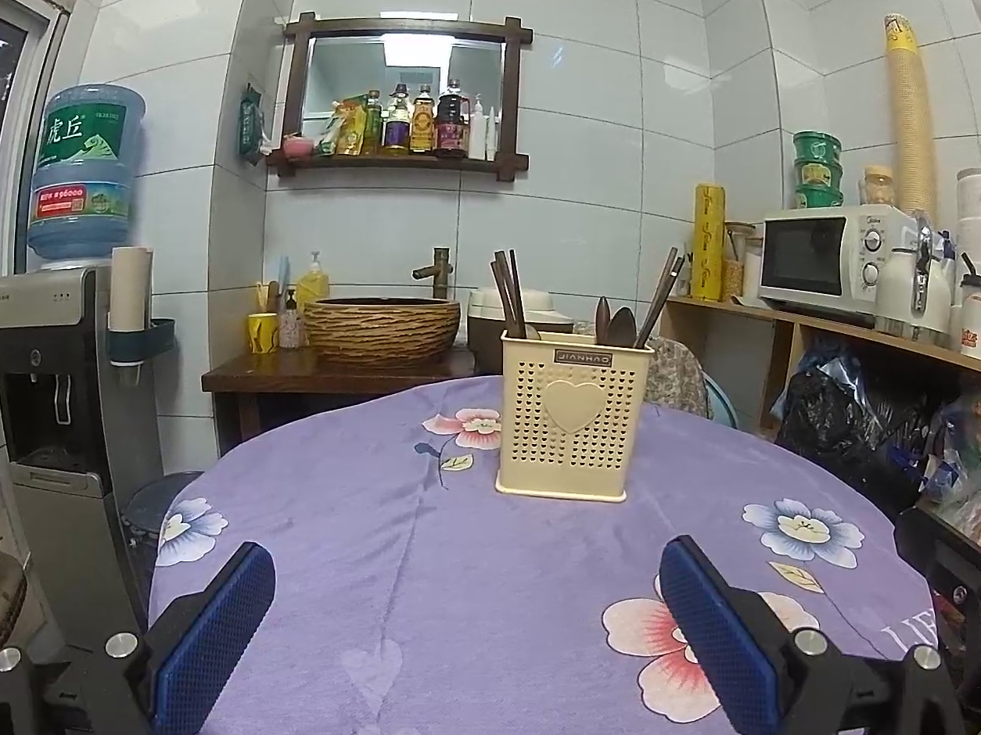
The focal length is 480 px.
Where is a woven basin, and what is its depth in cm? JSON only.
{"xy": [359, 331], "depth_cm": 99.4}
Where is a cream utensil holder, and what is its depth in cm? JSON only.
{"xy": [573, 398], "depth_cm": 43.3}
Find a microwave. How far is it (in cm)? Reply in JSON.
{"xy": [824, 260], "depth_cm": 84.4}
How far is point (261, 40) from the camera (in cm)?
94.4
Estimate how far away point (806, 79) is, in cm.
95.8
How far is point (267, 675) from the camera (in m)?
0.22
